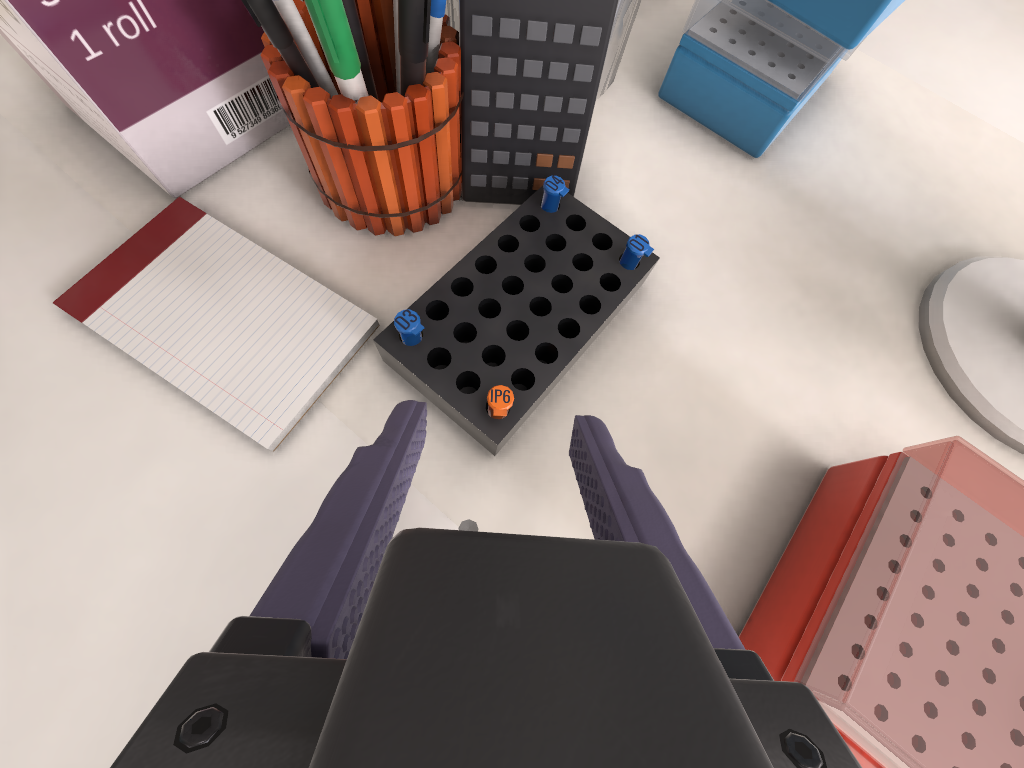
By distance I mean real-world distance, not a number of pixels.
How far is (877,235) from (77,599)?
52.5 cm

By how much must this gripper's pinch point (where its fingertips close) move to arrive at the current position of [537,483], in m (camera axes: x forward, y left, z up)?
(0.070, -0.019, -0.037)

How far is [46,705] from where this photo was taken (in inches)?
7.38

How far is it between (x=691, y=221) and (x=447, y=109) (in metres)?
0.182

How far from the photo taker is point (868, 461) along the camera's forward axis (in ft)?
0.740

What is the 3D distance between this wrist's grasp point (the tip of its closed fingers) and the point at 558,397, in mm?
94

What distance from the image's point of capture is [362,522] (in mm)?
96

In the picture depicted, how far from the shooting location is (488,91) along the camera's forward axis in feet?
0.784

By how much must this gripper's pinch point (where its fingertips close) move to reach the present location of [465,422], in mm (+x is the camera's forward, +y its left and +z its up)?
(58, 19, -3)

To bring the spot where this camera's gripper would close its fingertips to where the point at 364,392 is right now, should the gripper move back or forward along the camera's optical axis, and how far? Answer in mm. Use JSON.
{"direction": "forward", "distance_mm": 79}

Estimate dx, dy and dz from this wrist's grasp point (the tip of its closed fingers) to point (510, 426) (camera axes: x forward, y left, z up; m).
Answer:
(0.051, -0.004, -0.004)

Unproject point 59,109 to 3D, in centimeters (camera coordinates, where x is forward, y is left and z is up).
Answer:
(29.6, 30.5, 18.5)

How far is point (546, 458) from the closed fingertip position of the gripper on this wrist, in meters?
0.082

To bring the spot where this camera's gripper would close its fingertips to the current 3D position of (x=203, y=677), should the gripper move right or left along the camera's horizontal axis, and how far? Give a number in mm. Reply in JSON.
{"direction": "left", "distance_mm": 32}

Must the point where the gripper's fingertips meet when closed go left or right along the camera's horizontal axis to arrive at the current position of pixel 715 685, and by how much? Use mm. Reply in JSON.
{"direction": "right", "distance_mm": 21}

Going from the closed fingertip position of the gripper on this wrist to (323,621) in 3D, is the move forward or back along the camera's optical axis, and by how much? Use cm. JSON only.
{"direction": "back", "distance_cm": 9.5}

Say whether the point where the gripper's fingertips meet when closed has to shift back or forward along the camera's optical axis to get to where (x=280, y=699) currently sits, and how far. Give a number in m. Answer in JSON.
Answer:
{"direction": "back", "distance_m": 0.117}

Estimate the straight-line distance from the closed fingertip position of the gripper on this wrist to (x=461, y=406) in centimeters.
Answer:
5.6

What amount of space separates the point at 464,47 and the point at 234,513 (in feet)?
0.859

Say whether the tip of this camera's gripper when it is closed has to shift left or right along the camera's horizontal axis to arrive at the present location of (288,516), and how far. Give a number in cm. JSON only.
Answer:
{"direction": "left", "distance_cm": 10.8}
